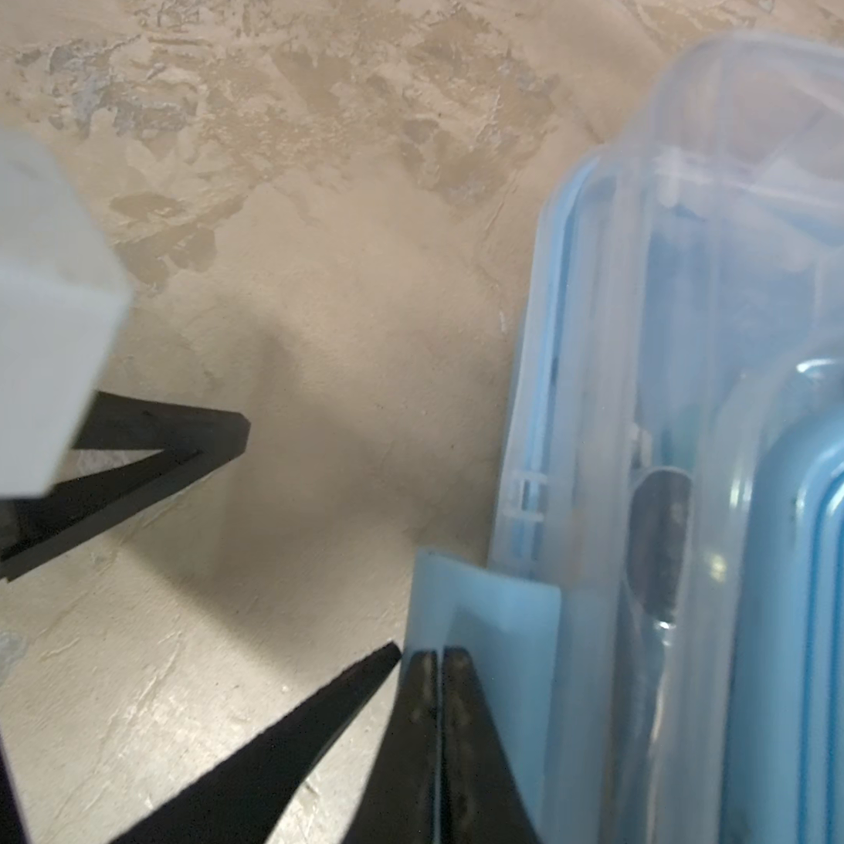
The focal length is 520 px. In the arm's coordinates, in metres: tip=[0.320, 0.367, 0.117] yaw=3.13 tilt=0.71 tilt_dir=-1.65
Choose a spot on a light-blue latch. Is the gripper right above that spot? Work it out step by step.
Light-blue latch: at (478, 601)
Spot straight below the gripper: (419, 607)
Gap right in the picture ≈ 0.009 m
Gap up in the picture ≈ 0.013 m
Picture right, in the arm's axes = (cos(yaw), sin(yaw)) = (cos(3.13), sin(3.13)) = (-1.000, 0.012)
Picture up, in the arm's axes = (-sin(yaw), cos(yaw)) = (-0.012, -1.000)
Move = gap right * picture right + gap up * picture up = 0.009 * (-1.000, 0.012) + 0.013 * (-0.012, -1.000) = (-0.009, -0.013) m
New position = tip + move = (0.320, 0.367) + (-0.009, -0.013) = (0.311, 0.354) m
Length of the move = sqrt((-0.009)^2 + (-0.013)^2) = 0.016 m
Lined up (within 0.02 m)? 0.016 < 0.02, so yes
